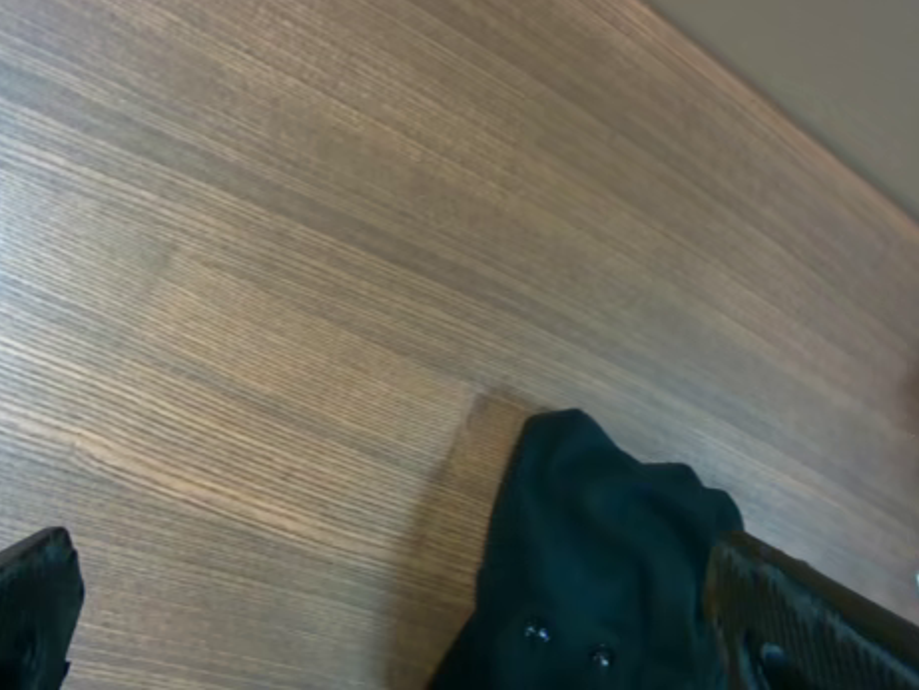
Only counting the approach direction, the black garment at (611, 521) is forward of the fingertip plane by 19.0 cm.
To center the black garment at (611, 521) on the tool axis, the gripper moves 11.2 cm right and 16.6 cm down.
